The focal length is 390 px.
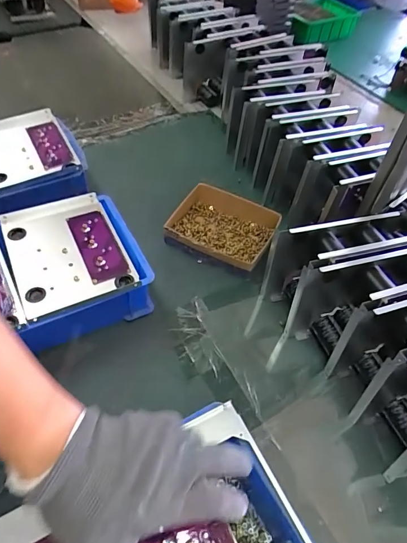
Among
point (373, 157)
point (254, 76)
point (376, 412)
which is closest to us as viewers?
point (376, 412)

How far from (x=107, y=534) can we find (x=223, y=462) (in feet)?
0.303

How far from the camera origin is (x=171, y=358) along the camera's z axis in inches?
21.96

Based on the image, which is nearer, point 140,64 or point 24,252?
point 24,252

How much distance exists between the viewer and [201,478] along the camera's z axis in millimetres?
280

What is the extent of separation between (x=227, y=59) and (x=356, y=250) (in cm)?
59.7

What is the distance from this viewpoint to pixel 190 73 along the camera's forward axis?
3.354 feet

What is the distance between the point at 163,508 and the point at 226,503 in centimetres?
4.8

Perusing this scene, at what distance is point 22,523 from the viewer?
0.348 m

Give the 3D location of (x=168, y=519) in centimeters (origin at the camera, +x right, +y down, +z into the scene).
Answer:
(-2.4, 17.0, 26.7)

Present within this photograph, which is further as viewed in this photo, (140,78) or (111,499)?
(140,78)

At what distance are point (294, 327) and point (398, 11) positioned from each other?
1.532 metres

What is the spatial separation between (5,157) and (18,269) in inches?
10.90

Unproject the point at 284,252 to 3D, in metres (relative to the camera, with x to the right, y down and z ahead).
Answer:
(0.116, -0.028, 0.555)

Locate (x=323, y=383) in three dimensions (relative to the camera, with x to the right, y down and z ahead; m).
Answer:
(0.172, 0.161, 0.557)

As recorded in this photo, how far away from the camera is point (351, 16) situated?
1.210m

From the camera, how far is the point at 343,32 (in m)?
1.254

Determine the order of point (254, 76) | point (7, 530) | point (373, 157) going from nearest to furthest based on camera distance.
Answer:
point (7, 530) < point (373, 157) < point (254, 76)

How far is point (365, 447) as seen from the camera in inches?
20.85

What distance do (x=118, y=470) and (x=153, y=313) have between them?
329 millimetres

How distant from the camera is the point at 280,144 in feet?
2.168

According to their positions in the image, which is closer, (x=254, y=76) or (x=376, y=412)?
(x=376, y=412)

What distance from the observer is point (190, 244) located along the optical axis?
25.75 inches
